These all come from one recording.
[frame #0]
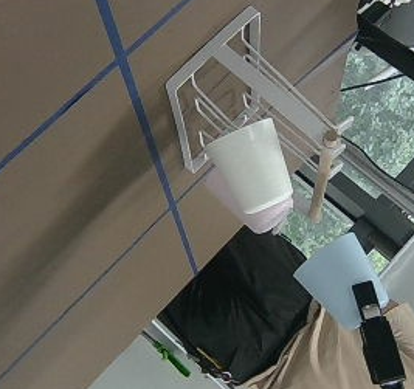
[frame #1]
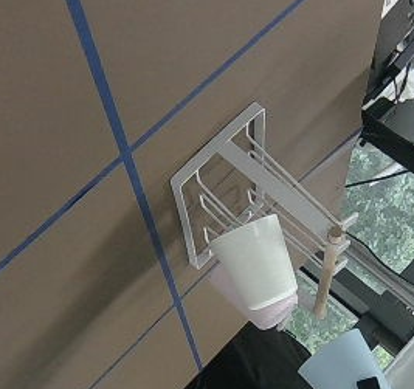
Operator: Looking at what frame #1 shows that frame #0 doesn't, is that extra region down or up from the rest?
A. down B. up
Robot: B.
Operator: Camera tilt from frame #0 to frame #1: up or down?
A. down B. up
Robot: B.
